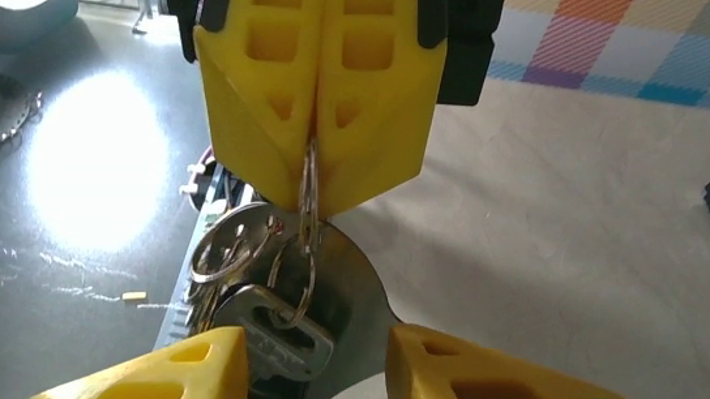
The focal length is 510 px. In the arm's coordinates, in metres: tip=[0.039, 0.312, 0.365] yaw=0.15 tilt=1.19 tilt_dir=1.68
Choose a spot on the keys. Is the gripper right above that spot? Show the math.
Keys: pixel (265, 325)
Going straight down, the gripper lands at: (304, 397)
Gap right in the image ≈ -0.010 m
Gap up in the image ≈ 0.010 m
Image right, in the arm's axes = (cos(yaw), sin(yaw)) = (cos(0.15), sin(0.15)) = (0.989, 0.149)
Image up, in the arm's axes = (-sin(yaw), cos(yaw)) = (-0.149, 0.989)
Move = gap right × image right + gap up × image up = -0.010 × (0.989, 0.149) + 0.010 × (-0.149, 0.989) = (-0.011, 0.008) m
Target = tip + move = (0.039, 0.312) + (-0.011, 0.008) = (0.028, 0.320) m
Length of the move = √((-0.011)² + 0.008²) = 0.014 m
Lined up (within 0.02 m)? 0.014 < 0.02, so yes
